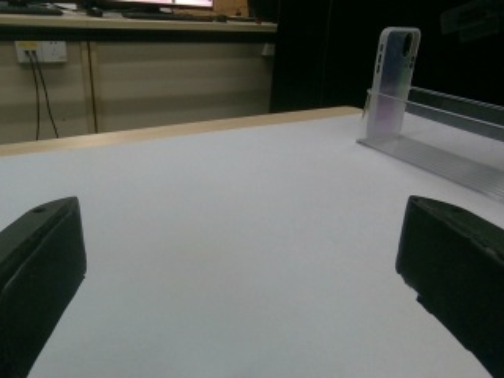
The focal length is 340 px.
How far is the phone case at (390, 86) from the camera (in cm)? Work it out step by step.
True span ~ 13.2 cm
Edge pixels: (380, 135), (402, 29)
Span in the image = sqrt((402 - 380)**2 + (135 - 29)**2) = 108 px
Distance from the camera = focal length * true span / span in the image = 340 * 13.2 / 108 = 41.6 cm
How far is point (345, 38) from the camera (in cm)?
127.6
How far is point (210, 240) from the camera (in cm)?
26.0
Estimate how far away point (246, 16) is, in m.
1.98
